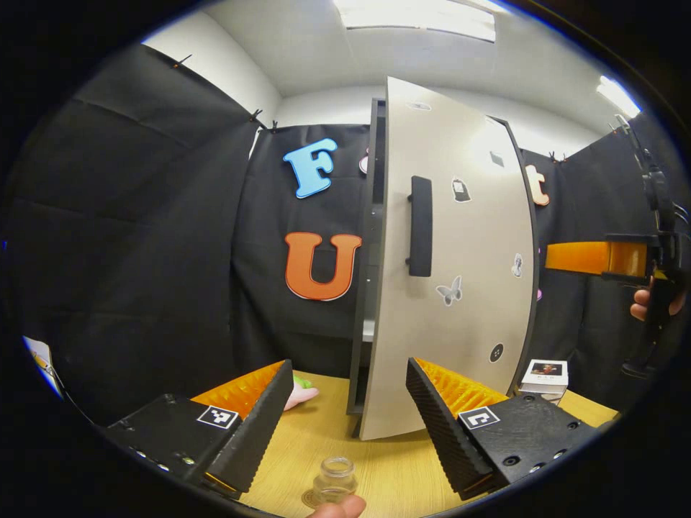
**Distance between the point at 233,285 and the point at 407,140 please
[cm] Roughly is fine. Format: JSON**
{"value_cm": 88}

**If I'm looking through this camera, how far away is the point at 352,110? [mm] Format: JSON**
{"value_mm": 1240}

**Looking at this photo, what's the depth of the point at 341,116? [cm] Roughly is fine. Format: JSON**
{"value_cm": 124}

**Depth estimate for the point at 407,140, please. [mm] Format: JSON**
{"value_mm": 288}

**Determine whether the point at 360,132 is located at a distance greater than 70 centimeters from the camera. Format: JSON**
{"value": true}

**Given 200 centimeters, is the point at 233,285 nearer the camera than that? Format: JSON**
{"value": true}

